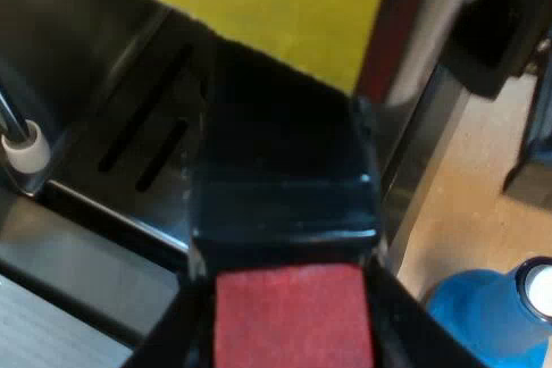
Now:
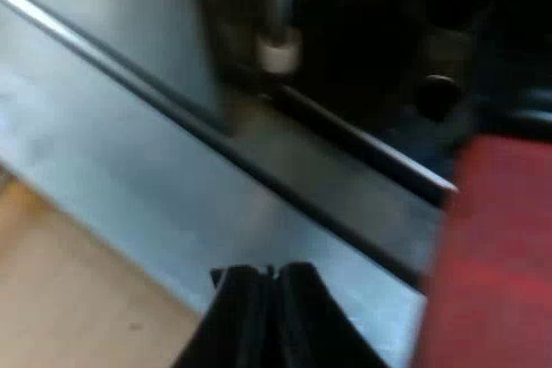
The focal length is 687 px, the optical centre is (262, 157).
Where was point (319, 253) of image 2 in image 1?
[98, 362]
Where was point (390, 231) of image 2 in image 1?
hidden
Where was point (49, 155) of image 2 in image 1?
out of view
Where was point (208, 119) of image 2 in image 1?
out of view
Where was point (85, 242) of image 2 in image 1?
out of view
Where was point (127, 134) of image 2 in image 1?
out of view
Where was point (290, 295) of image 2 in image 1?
on the gripper
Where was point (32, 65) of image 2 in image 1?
out of view
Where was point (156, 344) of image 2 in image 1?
out of view
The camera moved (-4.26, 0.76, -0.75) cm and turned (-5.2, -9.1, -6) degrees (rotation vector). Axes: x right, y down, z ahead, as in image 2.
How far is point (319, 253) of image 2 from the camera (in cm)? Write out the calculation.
In image 1: (98, 362)
Lens distortion: small
Without the rotation = (98, 362) rotated by (5.2, 9.1, 6) degrees = (196, 280)
Shift in x = 196 - 319 = -123 px
Pixels from centre = 196 - 262 = -66 px
Depth = (focal length * move right - pixels from centre * move ahead) / shift = (687 * (-4.26) - (-66) * (-0.75)) / (-123) = (-2926.62 - 49.5) / (-123) = -2976.12 / (-123) = 24.2 cm
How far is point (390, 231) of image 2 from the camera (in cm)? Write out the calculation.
In image 1: hidden, so can't triangulate
Estimated depth: about 24.6 cm
